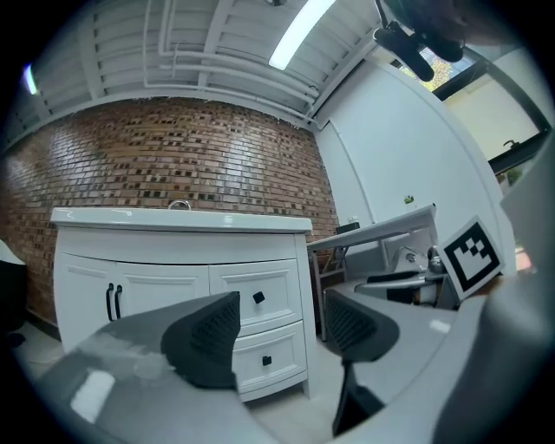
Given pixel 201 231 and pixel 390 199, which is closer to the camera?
pixel 201 231

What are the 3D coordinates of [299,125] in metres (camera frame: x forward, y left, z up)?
(1.614, -0.296, 1.397)

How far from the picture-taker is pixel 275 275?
40.6cm

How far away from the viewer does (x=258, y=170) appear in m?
1.081

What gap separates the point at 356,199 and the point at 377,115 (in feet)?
2.887

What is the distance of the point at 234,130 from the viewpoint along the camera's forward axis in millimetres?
1111

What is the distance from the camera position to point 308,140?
155.2 centimetres

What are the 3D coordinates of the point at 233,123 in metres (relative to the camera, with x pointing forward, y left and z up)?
(1.138, 0.473, 1.037)

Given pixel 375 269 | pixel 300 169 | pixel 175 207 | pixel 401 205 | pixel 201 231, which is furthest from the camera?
pixel 300 169

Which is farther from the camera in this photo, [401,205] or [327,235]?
[327,235]

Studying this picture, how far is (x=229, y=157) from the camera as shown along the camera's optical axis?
3.278 ft

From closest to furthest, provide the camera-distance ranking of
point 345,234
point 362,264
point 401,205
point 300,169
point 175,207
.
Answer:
point 345,234
point 175,207
point 401,205
point 362,264
point 300,169

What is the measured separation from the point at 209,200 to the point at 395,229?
107.3 centimetres

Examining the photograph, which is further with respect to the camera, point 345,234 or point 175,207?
point 175,207

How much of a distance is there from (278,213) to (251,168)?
0.456 meters

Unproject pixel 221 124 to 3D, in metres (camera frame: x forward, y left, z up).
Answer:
(1.072, 0.576, 0.987)

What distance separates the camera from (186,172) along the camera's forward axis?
81.8 centimetres

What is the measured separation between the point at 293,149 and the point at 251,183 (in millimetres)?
726

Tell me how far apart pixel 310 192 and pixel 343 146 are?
66.4 cm

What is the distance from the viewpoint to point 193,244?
33.0 centimetres

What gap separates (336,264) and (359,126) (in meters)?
1.416

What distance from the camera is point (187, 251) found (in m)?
0.318

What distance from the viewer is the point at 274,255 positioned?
42.7cm
